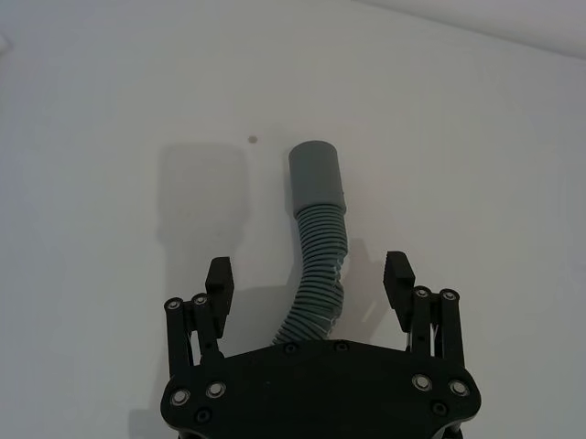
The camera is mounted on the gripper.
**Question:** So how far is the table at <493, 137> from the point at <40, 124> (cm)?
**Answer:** ~26.7 cm

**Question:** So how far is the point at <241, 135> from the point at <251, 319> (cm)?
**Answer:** ~10.3 cm

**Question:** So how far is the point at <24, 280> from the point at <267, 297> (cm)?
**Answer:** ~11.0 cm

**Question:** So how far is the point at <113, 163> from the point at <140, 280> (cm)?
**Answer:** ~6.9 cm

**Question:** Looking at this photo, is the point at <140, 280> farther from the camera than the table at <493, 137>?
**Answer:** no

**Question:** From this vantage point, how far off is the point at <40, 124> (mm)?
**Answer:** ~201 mm

